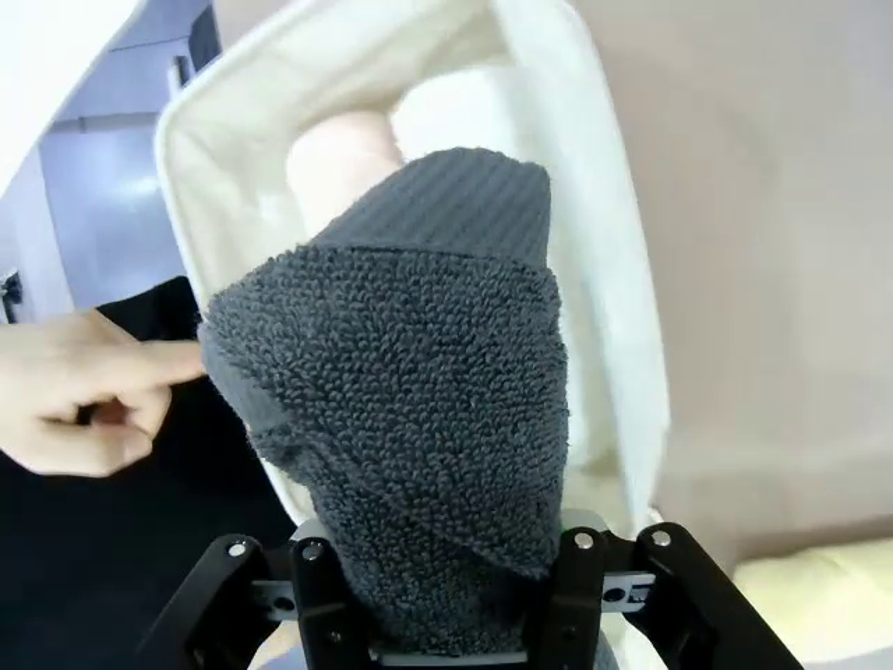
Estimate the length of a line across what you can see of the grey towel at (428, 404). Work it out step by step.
True span ~ 6.3 cm
Edges: (245, 422), (566, 391)
Span in pixels = sqrt((566 - 245)**2 + (422 - 391)**2) = 322 px
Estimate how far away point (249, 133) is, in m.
0.279
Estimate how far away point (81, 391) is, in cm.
19.3
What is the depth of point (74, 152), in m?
1.786
